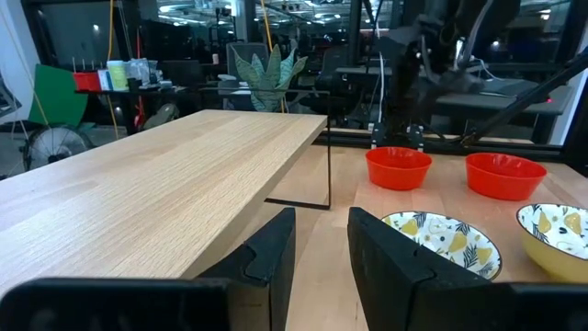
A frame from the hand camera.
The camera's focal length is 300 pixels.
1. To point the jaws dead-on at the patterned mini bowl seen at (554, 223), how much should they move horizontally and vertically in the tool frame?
To line the gripper up with the patterned mini bowl seen at (554, 223) in its own frame, it should move 12 inches right and 5 inches down.
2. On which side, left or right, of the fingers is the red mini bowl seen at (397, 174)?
I'm going with right.
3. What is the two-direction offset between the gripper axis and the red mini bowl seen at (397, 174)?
To center the red mini bowl seen at (397, 174) on the tool axis, the gripper moves 7 inches right and 5 inches down.
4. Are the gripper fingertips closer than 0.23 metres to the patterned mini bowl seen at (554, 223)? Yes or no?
No.
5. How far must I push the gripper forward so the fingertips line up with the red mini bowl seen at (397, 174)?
The red mini bowl seen at (397, 174) is 15 inches ahead.
